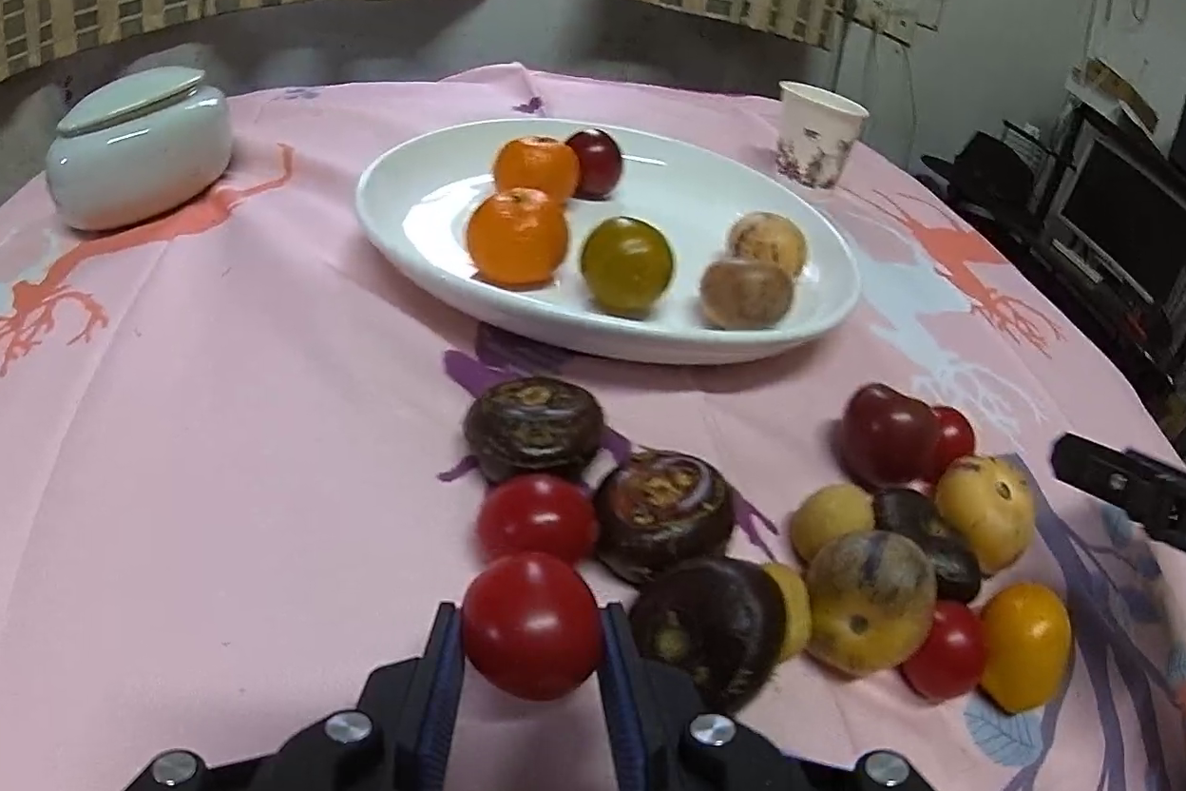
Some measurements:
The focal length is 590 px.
### Using top-left origin pixel coordinates, which of the paper cup at (820, 125) or the red tomato at (529, 614) has the maximum vertical coordinate?
A. the red tomato B. the paper cup
A.

### Suppose someone mistakenly exchanged the positions of the paper cup at (820, 125) and the white jar at (149, 138). Would the white jar at (149, 138) end up on the left or right of the paper cup at (820, 125) from this camera's view?
A. right B. left
A.

### Scanning the photo bottom row first and moving up, which gets encountered later, the paper cup at (820, 125) or the red tomato at (529, 614)?
A. the red tomato B. the paper cup
B.

### If this photo were flipped horizontally, left to right, would the white jar at (149, 138) be on the left or right side of the paper cup at (820, 125)?
A. left B. right
B.

